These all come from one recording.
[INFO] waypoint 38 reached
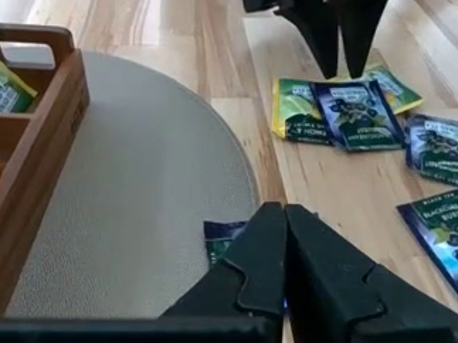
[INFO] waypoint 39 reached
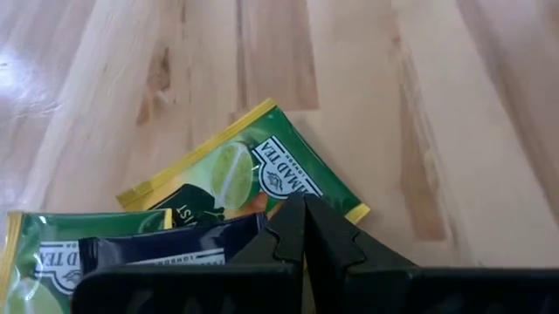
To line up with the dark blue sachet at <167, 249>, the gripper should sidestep left.
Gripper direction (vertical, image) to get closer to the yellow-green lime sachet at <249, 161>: up.
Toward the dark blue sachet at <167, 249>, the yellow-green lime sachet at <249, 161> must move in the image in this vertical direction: down.
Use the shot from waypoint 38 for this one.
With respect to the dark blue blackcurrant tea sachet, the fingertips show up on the left side of the frame.
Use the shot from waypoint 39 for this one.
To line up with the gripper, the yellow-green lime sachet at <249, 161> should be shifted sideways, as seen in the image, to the right.
